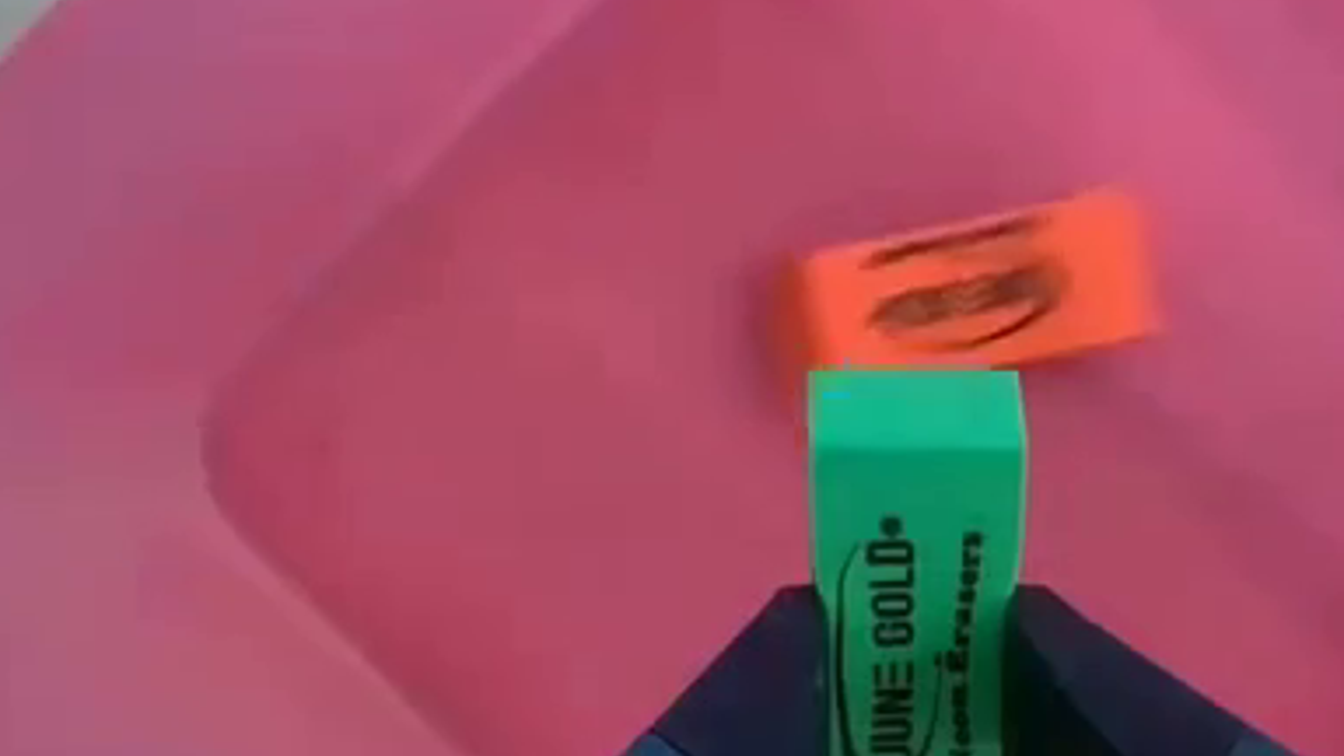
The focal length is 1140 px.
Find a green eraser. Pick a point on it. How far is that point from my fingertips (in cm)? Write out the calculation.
Where the fingertips would meet: at (927, 637), depth ≈ 10.9 cm
Green eraser: at (915, 624), depth ≈ 9.8 cm
Ahead = object depth - fingertip depth = 9.8 - 10.9 = -1.1 cm
Right of the fingertips ≈ -0.2 cm
Down from the fingertips ≈ -0.3 cm
Total distance = √(ahead² + right² + down²) = √((-1.1)² + (-0.2)² + (-0.3)²) = 1.2 cm
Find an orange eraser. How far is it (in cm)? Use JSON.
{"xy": [978, 285], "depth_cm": 15.4}
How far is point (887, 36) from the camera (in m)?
0.159
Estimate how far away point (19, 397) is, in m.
0.163
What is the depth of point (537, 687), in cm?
16.9
